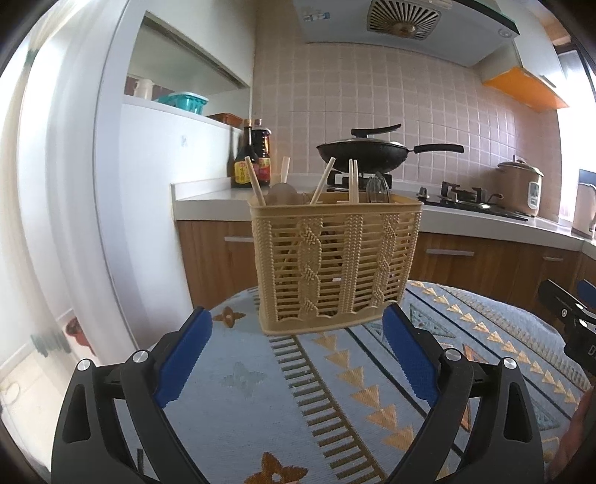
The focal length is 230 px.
For this photo, is pixel (220, 173) or pixel (278, 305) closer to the camera? Format: JSON
Answer:
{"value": "pixel (278, 305)"}
Given pixel (162, 363) and pixel (314, 336), return the one farther from the camera. Format: JSON
Answer:
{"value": "pixel (314, 336)"}
What's the depth to pixel (384, 280), in millimeters? A rough figure will do. Format: JSON
Answer:
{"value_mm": 246}
what is distance of pixel (200, 188) to the camera
In millimeters, please. A rough figure will do. Format: JSON
Answer:
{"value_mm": 626}
Compute the depth of pixel (127, 291) in camera coordinates. In millimeters, please. A rough figure will do. Format: JSON
Answer:
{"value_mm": 370}
Distance from pixel (278, 305) to pixel (127, 291), in millimeters? A rough figure will do. Format: JSON
Answer:
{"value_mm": 357}
